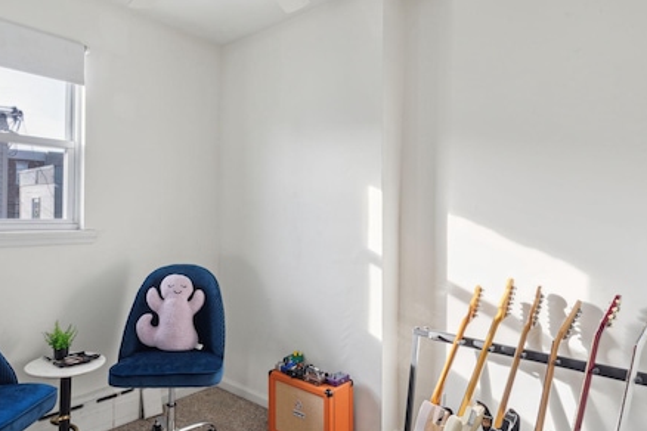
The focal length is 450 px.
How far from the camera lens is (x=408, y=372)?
2516mm

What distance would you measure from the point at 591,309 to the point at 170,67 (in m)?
2.70

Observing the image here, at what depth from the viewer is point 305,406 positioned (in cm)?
238

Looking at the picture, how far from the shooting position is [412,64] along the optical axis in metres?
2.51

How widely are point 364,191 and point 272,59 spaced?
1.13 meters

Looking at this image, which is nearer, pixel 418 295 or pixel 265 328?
pixel 418 295

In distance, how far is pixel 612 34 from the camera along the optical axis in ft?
6.47

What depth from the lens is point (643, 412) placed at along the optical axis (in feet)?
6.27

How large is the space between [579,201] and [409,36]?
4.01 feet

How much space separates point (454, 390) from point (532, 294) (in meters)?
0.64

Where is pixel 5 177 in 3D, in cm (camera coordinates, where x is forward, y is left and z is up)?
(218, 167, 20)

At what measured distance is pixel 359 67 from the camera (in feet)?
8.11

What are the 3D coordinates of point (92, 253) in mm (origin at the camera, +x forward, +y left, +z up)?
(2473, 1344, -218)

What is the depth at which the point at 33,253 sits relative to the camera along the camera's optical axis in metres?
2.22

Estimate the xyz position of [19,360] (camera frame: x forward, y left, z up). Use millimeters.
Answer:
(2162, 1564, -749)

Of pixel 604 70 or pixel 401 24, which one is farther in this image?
pixel 401 24

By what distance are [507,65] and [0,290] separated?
2.71 meters

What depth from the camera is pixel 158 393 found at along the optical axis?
2.76 metres

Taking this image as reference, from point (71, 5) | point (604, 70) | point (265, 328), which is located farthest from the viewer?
point (265, 328)

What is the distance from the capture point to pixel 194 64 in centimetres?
305

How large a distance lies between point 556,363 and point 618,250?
1.73 ft

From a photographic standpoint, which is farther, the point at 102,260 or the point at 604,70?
the point at 102,260

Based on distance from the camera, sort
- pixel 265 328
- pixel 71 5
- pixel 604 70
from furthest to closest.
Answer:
1. pixel 265 328
2. pixel 71 5
3. pixel 604 70
